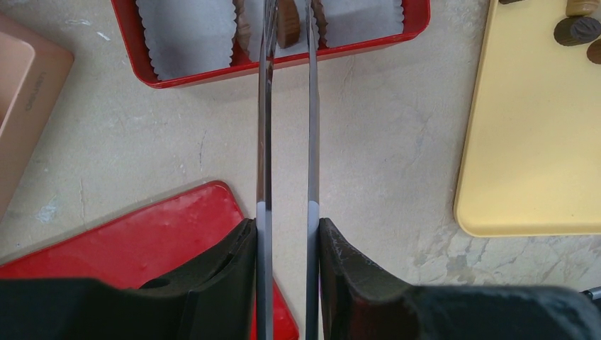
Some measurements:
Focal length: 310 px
How far away from the viewer does the brown chocolate at (579, 28) sit?
(A) 13.1 centimeters (B) 26.6 centimeters
B

Would moving the gripper 7.4 centimeters in its pointing direction leave it still before the yellow tray at (529, 187)?
(A) Yes (B) No
A

you're the gripper. is the red box at (243, 67) less than 8 centimeters from your fingertips?
(A) No (B) Yes
A

lateral offset of the brown chocolate at (579, 28) from the gripper fingers?
(A) left 24.9 centimeters (B) right 24.9 centimeters
B

lateral delta fingertips to the yellow tray at (529, 187)
(A) left 24.6 centimeters (B) right 24.6 centimeters
B

